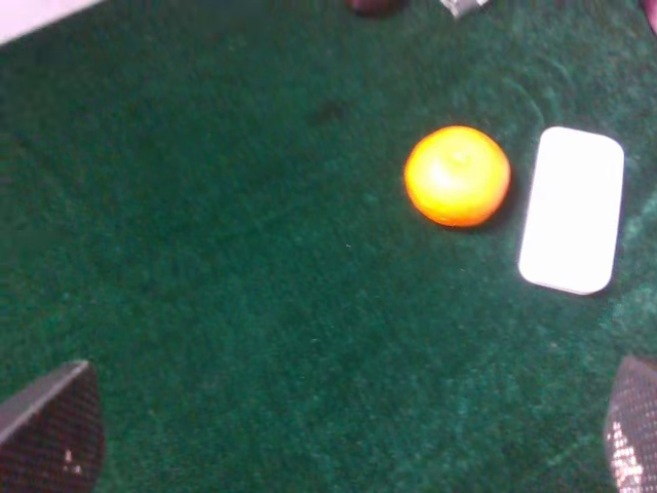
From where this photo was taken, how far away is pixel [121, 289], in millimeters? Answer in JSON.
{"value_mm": 489}

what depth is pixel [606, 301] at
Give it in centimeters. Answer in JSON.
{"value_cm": 46.3}

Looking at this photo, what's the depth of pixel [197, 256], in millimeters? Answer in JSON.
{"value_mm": 496}

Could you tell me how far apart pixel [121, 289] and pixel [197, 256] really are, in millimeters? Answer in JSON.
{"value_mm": 63}

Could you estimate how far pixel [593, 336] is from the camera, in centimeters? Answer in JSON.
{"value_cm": 45.4}

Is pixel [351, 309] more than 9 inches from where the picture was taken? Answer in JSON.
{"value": true}

